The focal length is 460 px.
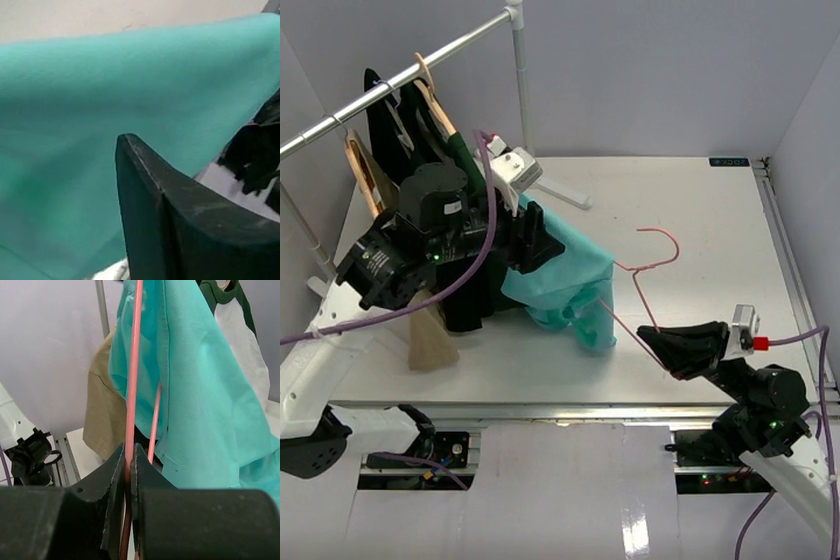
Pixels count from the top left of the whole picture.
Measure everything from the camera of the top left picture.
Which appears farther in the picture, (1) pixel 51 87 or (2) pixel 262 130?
(2) pixel 262 130

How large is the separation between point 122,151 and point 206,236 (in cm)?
7.4

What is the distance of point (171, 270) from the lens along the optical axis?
0.272 feet

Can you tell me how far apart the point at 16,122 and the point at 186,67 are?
6.1 cm

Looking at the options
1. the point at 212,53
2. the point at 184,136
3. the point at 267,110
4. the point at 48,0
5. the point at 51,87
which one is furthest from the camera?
the point at 48,0

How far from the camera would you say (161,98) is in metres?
0.165

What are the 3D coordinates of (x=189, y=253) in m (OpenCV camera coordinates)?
(0.007, 0.017, 0.073)

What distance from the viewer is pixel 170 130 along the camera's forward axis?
0.184 metres

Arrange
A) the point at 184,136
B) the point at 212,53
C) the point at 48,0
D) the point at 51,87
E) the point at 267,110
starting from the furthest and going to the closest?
the point at 48,0, the point at 267,110, the point at 184,136, the point at 212,53, the point at 51,87

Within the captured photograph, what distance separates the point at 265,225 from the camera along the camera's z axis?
0.082 metres

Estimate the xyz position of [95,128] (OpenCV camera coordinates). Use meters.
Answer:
(-0.017, -0.004, 0.169)

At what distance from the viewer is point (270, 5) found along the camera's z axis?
2.372 feet

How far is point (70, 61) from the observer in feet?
0.454

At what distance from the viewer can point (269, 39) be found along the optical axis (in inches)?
6.67

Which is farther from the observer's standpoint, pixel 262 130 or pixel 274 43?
pixel 262 130

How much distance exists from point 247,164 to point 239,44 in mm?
474

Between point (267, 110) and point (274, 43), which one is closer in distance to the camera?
point (274, 43)

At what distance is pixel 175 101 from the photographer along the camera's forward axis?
0.170 meters

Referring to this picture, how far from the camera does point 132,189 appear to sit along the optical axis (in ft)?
0.399

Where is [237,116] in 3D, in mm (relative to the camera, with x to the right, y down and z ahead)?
(38, -10, 192)

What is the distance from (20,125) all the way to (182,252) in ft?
0.308

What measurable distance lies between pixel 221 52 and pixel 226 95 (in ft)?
0.072

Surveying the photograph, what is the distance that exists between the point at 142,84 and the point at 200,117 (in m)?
0.038
